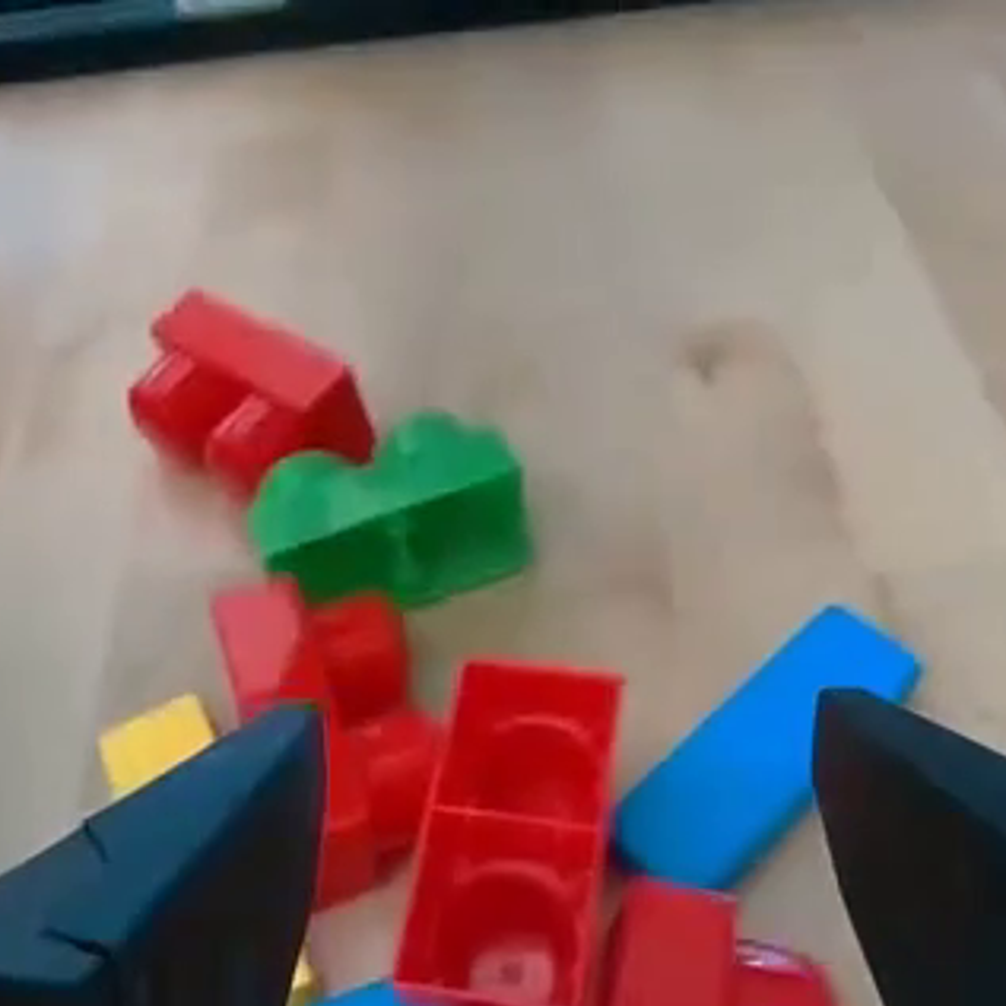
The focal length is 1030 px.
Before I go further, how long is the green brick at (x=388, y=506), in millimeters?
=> Maybe 63 millimeters.
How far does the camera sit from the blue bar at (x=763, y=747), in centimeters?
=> 20.7 centimeters or so.
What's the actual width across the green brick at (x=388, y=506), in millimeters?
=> 38 millimeters
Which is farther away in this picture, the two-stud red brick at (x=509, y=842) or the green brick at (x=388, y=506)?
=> the green brick
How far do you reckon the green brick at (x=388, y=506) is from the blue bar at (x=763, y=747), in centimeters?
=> approx 9.7 centimeters
